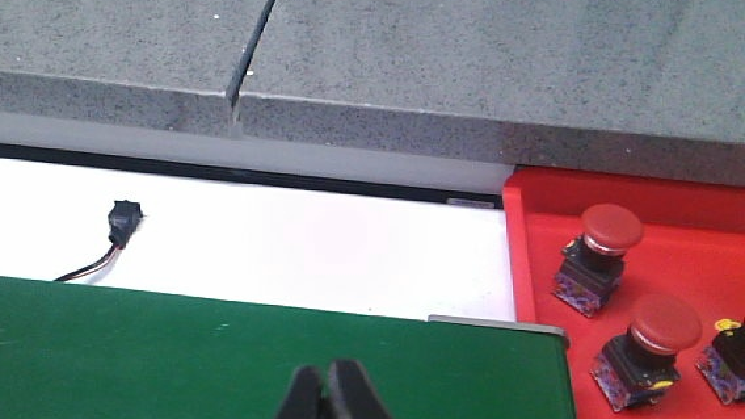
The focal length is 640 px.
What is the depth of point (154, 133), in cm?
51.7
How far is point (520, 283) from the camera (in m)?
0.431
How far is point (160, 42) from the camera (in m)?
0.507
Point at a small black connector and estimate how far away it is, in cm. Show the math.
Location: (125, 214)
Endpoints: (112, 242), (132, 202)
Size in the image = √((132 − 112)² + (242 − 202)²) = 45 px
Real size ≈ 3.5 cm
Distance = focal length × real size ÷ size in the image = 640 × 3.5 ÷ 45 = 49.8 cm
